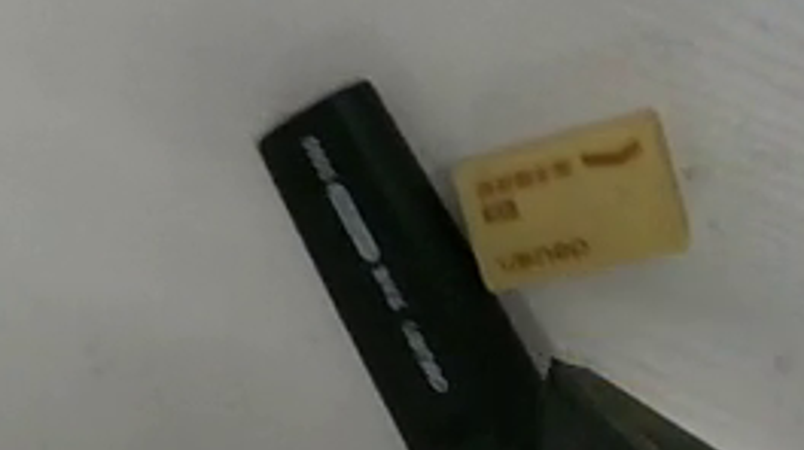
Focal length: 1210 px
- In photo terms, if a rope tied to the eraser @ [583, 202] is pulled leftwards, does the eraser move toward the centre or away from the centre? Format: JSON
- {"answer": "toward the centre"}
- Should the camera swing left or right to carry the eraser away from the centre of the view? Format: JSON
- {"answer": "left"}
